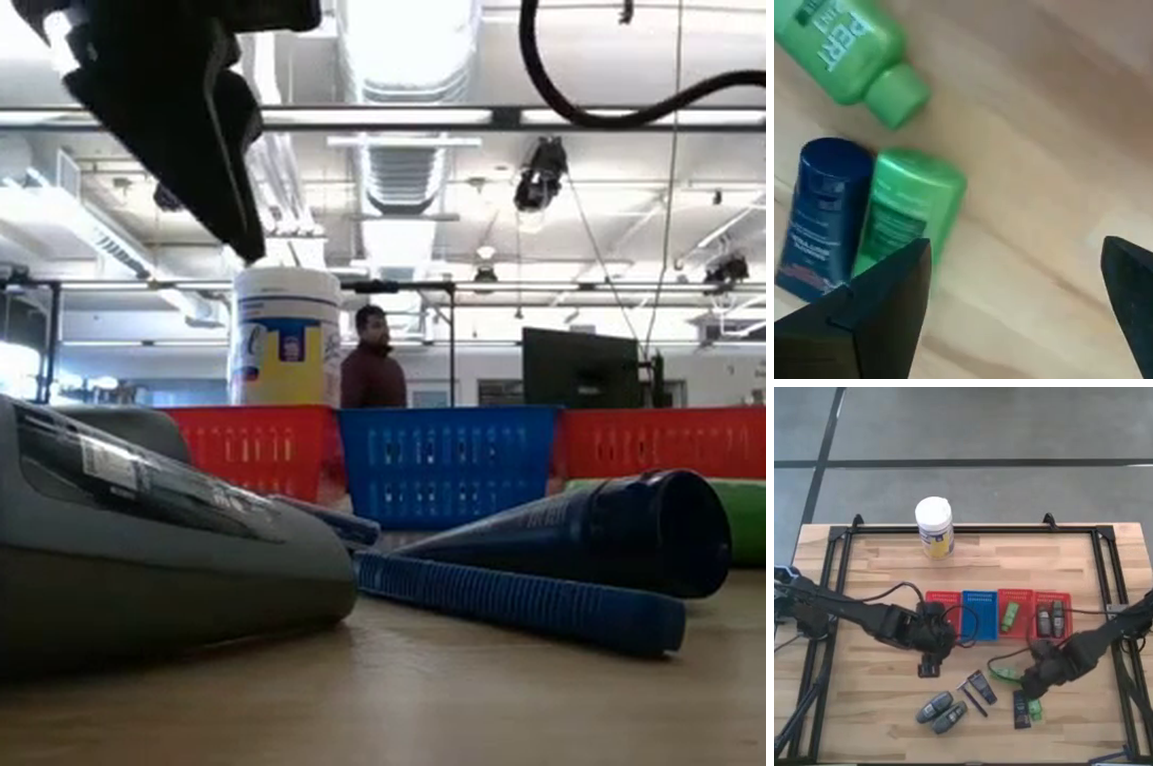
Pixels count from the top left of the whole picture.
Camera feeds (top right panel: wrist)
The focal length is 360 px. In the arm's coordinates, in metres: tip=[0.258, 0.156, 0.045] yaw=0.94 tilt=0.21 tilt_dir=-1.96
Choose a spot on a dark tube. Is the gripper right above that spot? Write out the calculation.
Dark tube: at (821, 221)
Spot straight below the gripper: (1040, 191)
Gap right in the picture ≈ -0.092 m
Gap up in the picture ≈ -0.011 m
Picture right, in the arm's axes = (cos(yaw), sin(yaw)) = (cos(0.94), sin(0.94)) = (0.590, 0.808)
Picture up, in the arm's axes = (-sin(yaw), cos(yaw)) = (-0.808, 0.590)
Move = gap right · picture right + gap up · picture up = -0.092 · (0.590, 0.808) + (-0.011) · (-0.808, 0.590) = (-0.045, -0.081) m
Goal = tip + move = (0.258, 0.156) + (-0.045, -0.081) = (0.213, 0.075) m
Distance to move = √((-0.045)² + (-0.081)²) = 0.093 m
Lined up (within 0.02 m)? 0.093 ≥ 0.02, so no
